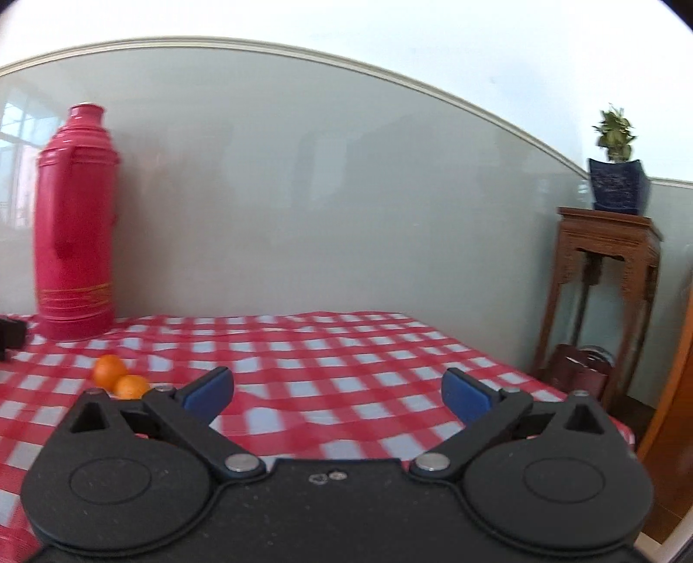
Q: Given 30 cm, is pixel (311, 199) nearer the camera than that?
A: no
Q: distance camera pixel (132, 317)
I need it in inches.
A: The depth is 18.8 in.
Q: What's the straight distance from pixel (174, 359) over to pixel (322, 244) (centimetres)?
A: About 36.1 cm, straight-line.
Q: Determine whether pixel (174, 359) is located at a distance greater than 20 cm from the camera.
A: yes
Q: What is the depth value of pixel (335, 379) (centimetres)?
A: 37.5 cm from the camera.
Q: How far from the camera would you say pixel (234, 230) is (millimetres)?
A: Roughly 559 mm from the viewpoint.
